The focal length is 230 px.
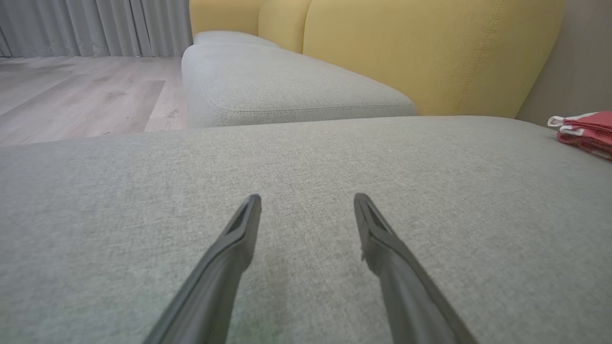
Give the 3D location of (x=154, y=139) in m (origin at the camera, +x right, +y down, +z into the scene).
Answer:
(-0.140, -0.040, 0.214)

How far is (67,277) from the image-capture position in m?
0.089

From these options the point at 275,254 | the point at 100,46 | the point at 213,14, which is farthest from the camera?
the point at 100,46

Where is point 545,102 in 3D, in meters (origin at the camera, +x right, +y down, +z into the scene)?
(0.698, -0.235, 0.647)

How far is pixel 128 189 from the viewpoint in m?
0.138

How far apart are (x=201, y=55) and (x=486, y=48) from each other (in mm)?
875

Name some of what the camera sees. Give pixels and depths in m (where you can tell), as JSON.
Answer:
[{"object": "folded garment", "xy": [585, 131]}, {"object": "yellow backrest", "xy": [430, 48], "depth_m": 0.631}]

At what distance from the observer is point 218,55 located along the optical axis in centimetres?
79.8

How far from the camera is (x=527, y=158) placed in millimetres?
232

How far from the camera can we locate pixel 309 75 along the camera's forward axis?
605 millimetres

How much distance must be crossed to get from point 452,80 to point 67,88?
2246mm

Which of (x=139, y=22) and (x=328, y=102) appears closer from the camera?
(x=328, y=102)

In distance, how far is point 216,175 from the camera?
15.9cm

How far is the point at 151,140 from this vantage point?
21.1cm

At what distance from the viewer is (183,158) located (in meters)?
0.177

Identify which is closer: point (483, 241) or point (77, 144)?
point (483, 241)

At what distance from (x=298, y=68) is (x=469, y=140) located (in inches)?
20.72

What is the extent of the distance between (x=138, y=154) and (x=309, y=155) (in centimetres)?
13.5
